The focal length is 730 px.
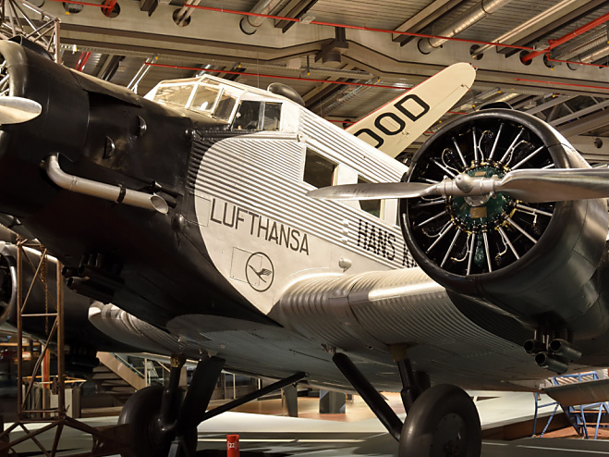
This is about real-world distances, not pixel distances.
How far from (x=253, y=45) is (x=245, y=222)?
5.77 metres

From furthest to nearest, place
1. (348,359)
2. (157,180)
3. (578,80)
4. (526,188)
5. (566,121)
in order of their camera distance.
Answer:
(566,121) → (578,80) → (348,359) → (157,180) → (526,188)

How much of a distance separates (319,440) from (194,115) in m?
5.68

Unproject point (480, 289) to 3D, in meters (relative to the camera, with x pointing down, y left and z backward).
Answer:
(0.40, -1.16, -4.80)

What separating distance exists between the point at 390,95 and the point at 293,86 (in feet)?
7.29

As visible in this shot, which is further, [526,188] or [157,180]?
[157,180]

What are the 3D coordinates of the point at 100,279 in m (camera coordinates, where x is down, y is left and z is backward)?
(0.43, 1.69, -6.12)

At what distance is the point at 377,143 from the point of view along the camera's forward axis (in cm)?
1016

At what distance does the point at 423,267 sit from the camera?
198 inches

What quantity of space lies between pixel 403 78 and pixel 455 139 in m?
7.87

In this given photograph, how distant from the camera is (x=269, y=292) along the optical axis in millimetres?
6568

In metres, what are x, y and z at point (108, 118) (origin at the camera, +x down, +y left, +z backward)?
(-0.84, 1.50, -5.70)

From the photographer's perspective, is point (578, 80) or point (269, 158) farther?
point (578, 80)

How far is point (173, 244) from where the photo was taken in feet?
19.9

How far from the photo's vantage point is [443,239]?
198 inches

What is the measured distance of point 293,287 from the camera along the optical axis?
6.65m

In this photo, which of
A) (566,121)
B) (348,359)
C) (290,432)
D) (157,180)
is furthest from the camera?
(566,121)

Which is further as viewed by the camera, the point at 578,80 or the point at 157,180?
the point at 578,80

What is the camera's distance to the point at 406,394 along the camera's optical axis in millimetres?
6283

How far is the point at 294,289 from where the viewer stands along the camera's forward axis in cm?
661

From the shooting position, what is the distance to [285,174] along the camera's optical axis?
22.4ft

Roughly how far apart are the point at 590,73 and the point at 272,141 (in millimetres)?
8947

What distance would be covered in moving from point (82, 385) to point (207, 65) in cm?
874
